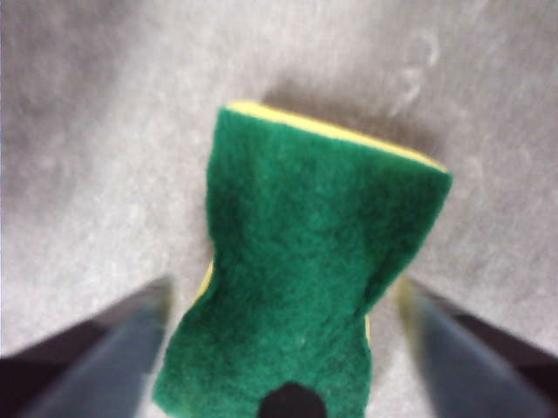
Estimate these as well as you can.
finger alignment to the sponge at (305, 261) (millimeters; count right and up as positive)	[6, 18]
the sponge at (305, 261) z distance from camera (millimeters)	112
